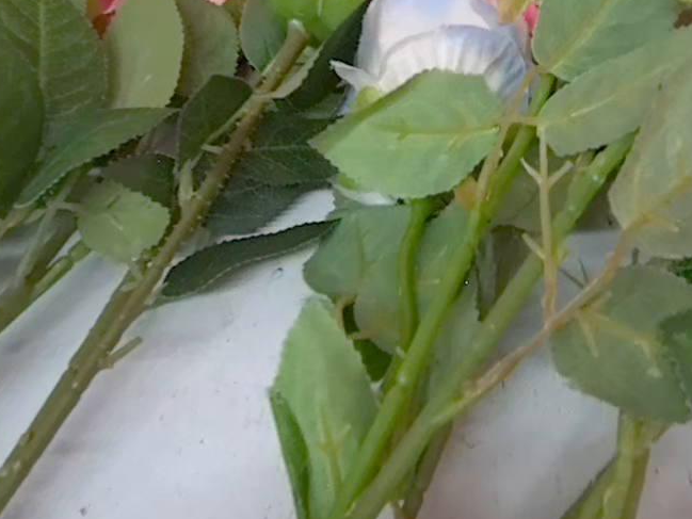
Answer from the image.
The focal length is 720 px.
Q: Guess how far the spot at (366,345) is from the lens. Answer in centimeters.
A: 19.5 centimeters
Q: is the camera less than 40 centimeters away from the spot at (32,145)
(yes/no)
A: yes
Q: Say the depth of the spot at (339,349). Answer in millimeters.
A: 172 millimeters
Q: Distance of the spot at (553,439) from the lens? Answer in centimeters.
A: 18.8 centimeters
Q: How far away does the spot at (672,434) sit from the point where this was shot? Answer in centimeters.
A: 18.0 centimeters
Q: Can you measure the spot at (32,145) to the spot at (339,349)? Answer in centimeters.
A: 13.7 centimeters
